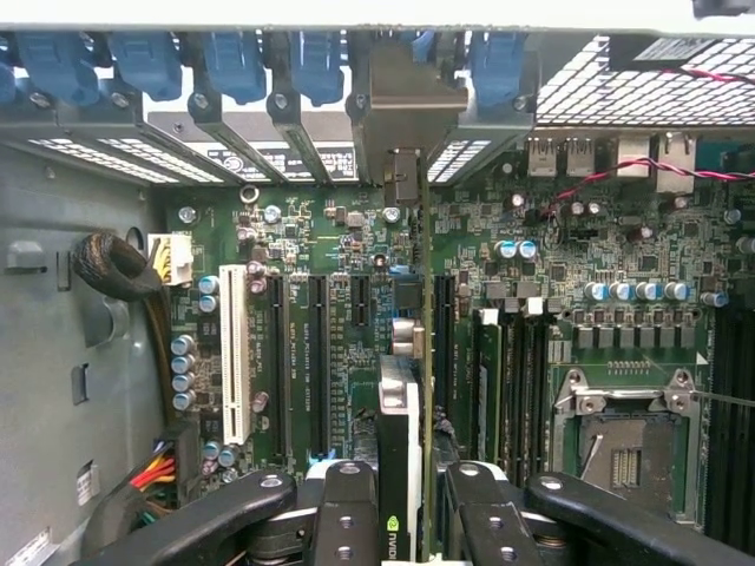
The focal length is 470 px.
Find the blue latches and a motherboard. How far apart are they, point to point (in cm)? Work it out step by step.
Blue latches: at (236, 59), depth ≈ 10.3 cm
Motherboard: at (354, 236), depth ≈ 22.8 cm
Offset across the image ≈ 3.3 cm
Depth offset = 22.8 - 10.3 = 12.5 cm
Straight-line distance = √(offset across the image² + depth offset²) = √(3.3² + 12.5²) = 12.9 cm
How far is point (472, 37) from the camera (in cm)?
10.6
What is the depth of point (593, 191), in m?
0.226
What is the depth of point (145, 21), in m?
0.077
